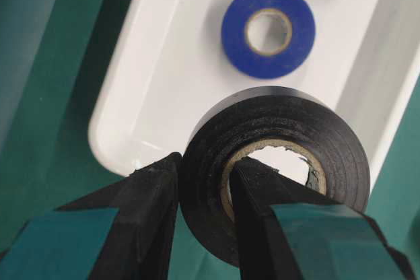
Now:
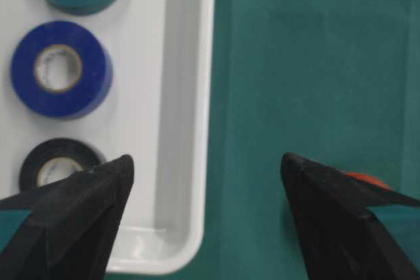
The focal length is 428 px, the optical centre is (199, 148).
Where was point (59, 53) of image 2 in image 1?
[268, 15]
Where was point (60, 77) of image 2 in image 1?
[260, 38]
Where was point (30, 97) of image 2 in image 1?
[234, 52]
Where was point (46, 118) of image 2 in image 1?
[233, 71]
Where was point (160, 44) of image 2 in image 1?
[360, 35]
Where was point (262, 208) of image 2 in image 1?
[399, 210]
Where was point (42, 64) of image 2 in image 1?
[252, 22]
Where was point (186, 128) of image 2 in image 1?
[364, 124]
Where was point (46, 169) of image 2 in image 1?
hidden
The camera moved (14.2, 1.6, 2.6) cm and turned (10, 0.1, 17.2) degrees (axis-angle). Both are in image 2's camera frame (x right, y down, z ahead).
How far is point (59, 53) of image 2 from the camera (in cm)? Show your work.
Same point in image 1: (268, 15)
Lens distortion: small
With the camera's turn undone = (268, 15) rotated by (-10, -0.1, -17.2) degrees = (235, 79)
Disparity in x = 235 − 59 = 176 px
Pixels from centre = 235 − 199 = 36 px
Depth = (focal length × move right − pixels from centre × move ahead) / disparity = (428 × 14.2 − 36 × 2.6) / 176 = (6077.6 − 93.6) / 176 = 5984 / 176 = 34.0 cm
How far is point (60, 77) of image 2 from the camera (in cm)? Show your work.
Same point in image 1: (260, 38)
Lens distortion: small
With the camera's turn undone = (260, 38) rotated by (-10, -0.1, -17.2) degrees = (234, 101)
Disparity in x = 234 − 60 = 174 px
Pixels from centre = 234 − 199 = 35 px
Depth = (focal length × move right − pixels from centre × move ahead) / disparity = (428 × 14.2 − 35 × 2.6) / 174 = (6077.6 − 91) / 174 = 5986.6 / 174 = 34.4 cm
